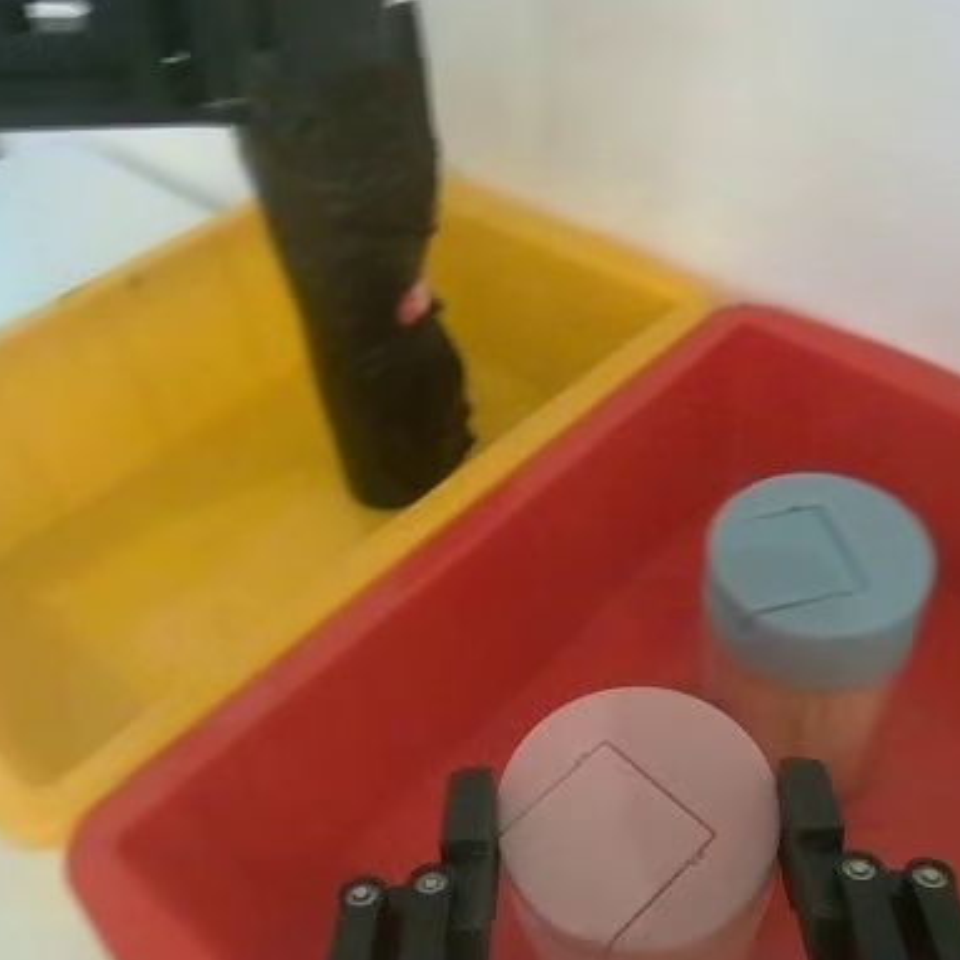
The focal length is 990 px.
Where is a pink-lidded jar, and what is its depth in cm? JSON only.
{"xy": [635, 828], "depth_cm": 16.0}
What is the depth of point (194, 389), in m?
0.401
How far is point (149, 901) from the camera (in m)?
0.213
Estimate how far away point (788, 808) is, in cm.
15.8
